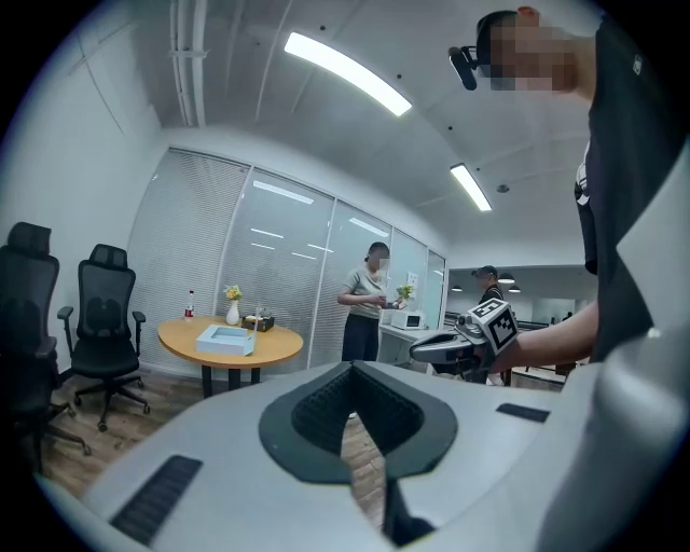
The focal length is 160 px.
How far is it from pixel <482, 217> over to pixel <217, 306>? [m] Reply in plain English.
approx 5.22 m
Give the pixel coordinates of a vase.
<233, 313>
